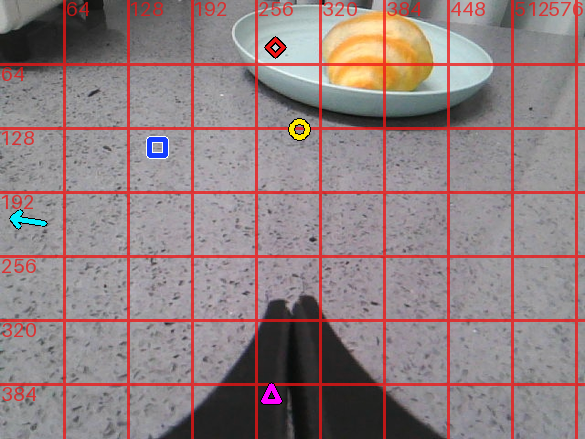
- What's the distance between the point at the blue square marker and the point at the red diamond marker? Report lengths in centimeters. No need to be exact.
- approx 19 cm
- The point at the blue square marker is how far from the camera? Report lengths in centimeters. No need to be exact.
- That's 26 cm.
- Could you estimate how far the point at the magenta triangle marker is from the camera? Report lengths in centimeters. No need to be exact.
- Roughly 7 cm from the viewpoint.
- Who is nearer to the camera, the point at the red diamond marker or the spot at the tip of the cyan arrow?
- The closer one is the spot at the tip of the cyan arrow.
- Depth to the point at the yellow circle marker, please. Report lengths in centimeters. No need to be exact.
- 29 cm.
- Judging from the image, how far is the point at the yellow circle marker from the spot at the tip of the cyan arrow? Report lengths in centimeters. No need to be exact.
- About 17 cm.
